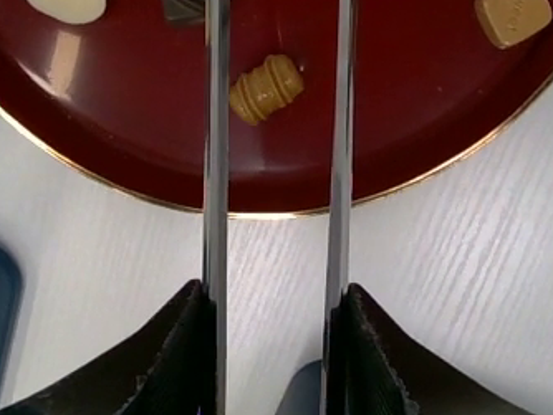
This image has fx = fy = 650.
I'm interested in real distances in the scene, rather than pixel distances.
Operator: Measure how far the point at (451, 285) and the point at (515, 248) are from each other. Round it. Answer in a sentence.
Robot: It's about 3 centimeters.
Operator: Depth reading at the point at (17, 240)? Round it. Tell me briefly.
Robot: Maybe 31 centimeters.
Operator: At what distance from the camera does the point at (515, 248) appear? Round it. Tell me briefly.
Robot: 29 centimeters from the camera.
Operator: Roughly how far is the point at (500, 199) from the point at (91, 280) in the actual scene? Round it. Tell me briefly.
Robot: Around 20 centimeters.
